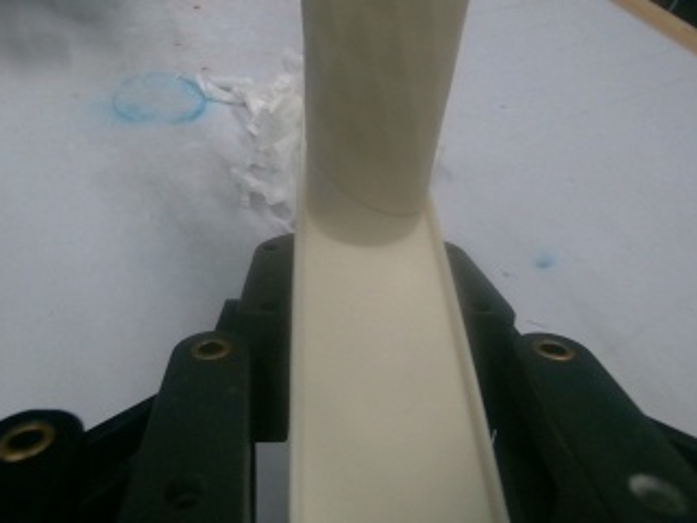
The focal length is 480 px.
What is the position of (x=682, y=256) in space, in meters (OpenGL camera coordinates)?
(0.165, 0.003, -0.245)

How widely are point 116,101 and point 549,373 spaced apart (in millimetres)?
245

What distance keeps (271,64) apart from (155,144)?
0.311ft

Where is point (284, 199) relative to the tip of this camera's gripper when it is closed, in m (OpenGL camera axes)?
(-0.031, 0.035, -0.104)

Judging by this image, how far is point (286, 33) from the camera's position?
0.987 ft

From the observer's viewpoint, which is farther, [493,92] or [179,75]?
[493,92]

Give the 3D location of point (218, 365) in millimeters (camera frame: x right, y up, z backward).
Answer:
(-19, -15, -68)

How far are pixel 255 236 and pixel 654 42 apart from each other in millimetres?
367

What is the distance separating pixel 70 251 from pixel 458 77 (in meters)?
0.246

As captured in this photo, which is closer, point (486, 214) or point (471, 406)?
point (471, 406)

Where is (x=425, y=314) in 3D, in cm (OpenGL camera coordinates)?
(1.3, -0.9, -8.3)

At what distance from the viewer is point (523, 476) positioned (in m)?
0.068

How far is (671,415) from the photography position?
191mm

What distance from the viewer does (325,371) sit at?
0.075 meters

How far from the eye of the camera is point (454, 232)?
0.225 metres

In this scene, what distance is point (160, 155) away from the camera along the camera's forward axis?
0.220 m

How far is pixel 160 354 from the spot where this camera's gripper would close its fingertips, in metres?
0.091

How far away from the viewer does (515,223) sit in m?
0.236

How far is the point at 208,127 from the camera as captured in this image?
237 millimetres

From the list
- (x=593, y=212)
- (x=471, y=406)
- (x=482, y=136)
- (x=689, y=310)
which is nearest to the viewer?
(x=471, y=406)

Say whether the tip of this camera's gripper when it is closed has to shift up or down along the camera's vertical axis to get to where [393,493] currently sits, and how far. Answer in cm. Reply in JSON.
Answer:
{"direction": "down", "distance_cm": 2.4}

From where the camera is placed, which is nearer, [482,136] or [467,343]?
[467,343]

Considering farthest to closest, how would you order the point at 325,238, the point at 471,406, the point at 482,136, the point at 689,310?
1. the point at 482,136
2. the point at 689,310
3. the point at 325,238
4. the point at 471,406

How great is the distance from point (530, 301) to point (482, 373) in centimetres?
14.2

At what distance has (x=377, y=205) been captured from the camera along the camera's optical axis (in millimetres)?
93

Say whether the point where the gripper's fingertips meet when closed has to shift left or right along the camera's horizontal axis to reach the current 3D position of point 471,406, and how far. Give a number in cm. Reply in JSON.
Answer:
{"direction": "right", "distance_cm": 1.7}
